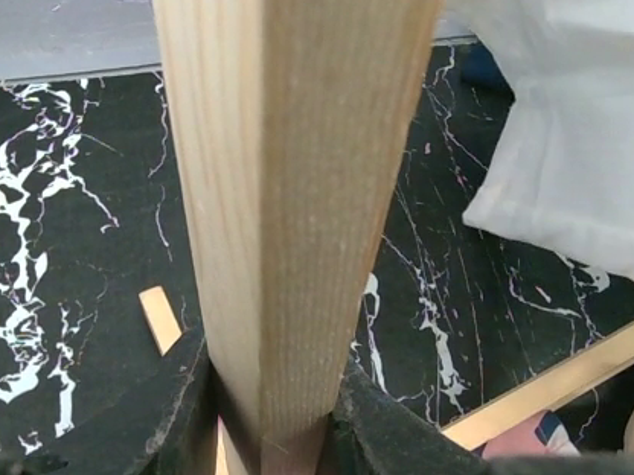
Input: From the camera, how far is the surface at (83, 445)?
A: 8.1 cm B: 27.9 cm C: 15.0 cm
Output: A: 8.1 cm
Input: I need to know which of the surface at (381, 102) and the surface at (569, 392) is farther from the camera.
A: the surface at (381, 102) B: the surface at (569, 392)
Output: B: the surface at (569, 392)
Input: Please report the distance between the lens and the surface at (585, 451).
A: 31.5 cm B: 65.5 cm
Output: A: 31.5 cm
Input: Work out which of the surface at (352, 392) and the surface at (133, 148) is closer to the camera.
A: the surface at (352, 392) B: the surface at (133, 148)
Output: A: the surface at (352, 392)
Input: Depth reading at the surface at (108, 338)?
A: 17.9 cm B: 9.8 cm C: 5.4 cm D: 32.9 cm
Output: D: 32.9 cm
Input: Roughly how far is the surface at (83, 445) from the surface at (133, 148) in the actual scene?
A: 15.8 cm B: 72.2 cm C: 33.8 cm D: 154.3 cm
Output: C: 33.8 cm
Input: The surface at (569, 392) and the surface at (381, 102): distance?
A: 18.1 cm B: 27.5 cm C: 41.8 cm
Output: B: 27.5 cm
